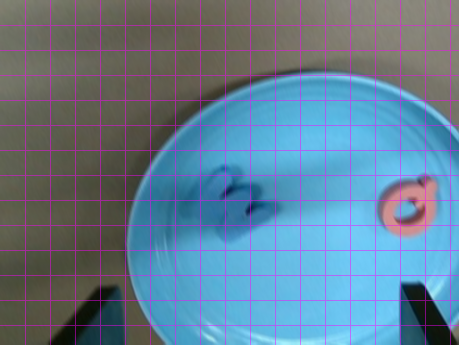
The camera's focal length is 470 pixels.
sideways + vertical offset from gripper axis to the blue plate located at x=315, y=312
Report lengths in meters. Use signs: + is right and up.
0.026, -0.073
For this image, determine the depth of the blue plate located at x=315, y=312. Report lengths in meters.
0.289
